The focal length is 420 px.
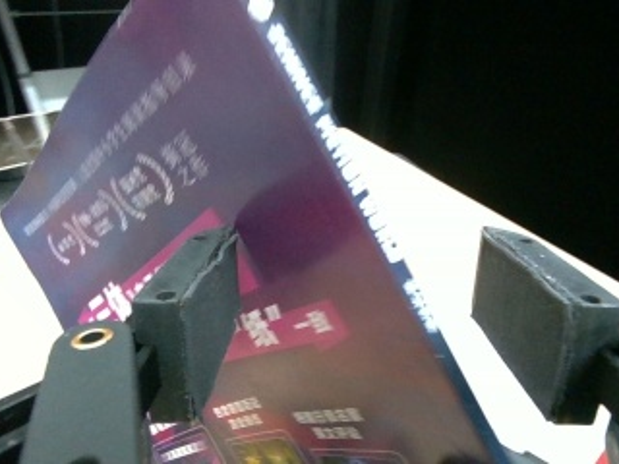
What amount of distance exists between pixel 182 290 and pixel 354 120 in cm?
162.6

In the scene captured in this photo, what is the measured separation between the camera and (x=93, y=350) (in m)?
0.073

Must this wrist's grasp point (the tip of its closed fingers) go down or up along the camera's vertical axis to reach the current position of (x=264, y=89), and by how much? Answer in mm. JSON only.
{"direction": "up", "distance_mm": 30}

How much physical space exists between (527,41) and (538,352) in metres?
1.337

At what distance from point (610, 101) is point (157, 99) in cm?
126.5

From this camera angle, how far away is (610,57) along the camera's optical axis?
3.296 feet

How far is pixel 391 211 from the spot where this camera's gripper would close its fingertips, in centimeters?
38.7

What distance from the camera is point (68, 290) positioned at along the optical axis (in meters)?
0.179

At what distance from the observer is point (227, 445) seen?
0.166 meters

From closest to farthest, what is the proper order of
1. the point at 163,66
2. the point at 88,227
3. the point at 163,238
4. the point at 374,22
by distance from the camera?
the point at 163,66
the point at 163,238
the point at 88,227
the point at 374,22

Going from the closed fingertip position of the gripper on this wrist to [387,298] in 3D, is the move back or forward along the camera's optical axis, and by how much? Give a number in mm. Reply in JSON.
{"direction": "back", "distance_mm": 40}

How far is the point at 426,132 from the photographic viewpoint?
5.108ft

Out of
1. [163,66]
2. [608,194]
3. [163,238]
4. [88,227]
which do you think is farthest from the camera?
[608,194]

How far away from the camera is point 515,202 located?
1327 millimetres

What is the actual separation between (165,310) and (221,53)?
0.047 m

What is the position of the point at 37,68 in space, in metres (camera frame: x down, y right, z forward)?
(-0.609, -1.011, 1.566)

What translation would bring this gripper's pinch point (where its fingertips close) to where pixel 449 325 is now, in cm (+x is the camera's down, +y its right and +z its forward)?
(7.3, 10.7, 24.2)

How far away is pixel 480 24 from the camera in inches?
49.80

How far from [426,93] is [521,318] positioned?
1552mm

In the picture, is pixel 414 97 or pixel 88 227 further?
pixel 414 97

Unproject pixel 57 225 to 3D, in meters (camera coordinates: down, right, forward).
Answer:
(-0.003, -0.094, 0.158)

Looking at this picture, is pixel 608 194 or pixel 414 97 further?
pixel 414 97

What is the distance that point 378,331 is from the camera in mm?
77

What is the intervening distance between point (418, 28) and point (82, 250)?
1563 millimetres

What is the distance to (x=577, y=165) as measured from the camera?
113.6cm

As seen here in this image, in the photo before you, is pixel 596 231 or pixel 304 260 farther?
pixel 596 231

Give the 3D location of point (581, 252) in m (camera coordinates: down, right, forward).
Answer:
(0.059, 0.788, 1.193)
